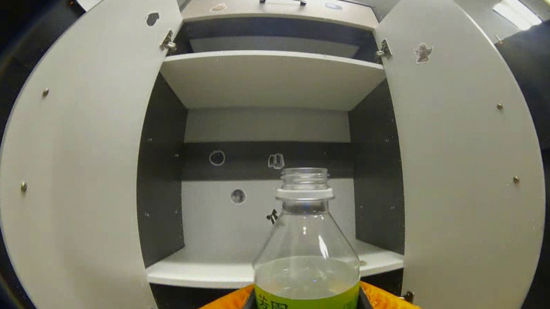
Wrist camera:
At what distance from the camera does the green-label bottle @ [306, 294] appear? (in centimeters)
8.0 cm.

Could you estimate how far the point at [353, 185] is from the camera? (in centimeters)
62.9 cm.

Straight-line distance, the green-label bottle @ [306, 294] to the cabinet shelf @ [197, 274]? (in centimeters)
32.4 cm.

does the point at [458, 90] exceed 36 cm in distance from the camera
No.

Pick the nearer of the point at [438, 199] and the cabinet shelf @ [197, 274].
The point at [438, 199].

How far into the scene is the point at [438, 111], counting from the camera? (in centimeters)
27.1 cm.

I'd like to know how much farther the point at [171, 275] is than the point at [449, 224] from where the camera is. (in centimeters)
6.4 cm.

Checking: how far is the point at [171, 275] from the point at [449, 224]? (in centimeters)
44.8 cm.

